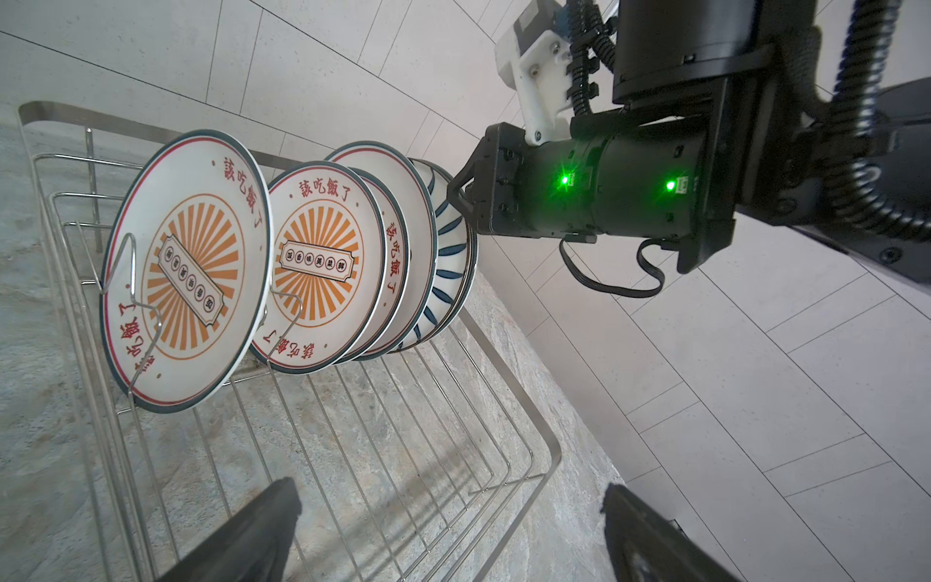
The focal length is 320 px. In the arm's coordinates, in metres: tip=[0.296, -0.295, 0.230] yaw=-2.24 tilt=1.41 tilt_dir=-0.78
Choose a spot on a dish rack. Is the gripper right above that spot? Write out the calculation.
Dish rack: at (415, 445)
Spot straight below the gripper: below the picture
Offset right in the picture ≈ 0.105 m
Offset up in the picture ≈ 0.161 m
Picture right, in the arm's axes = (cos(yaw), sin(yaw)) = (cos(-2.24), sin(-2.24)) = (-0.620, -0.784)
Picture up, in the arm's axes = (-sin(yaw), cos(yaw)) = (0.784, -0.620)
Move = offset right × picture right + offset up × picture up = 0.105 × (-0.620, -0.784) + 0.161 × (0.784, -0.620) = (0.061, -0.182) m
New position = tip + move = (0.296, -0.295) + (0.061, -0.182) = (0.357, -0.477) m
Distance to move = √(0.061² + (-0.182)²) = 0.192 m
Lined up (within 0.02 m)? 0.192 ≥ 0.02, so no
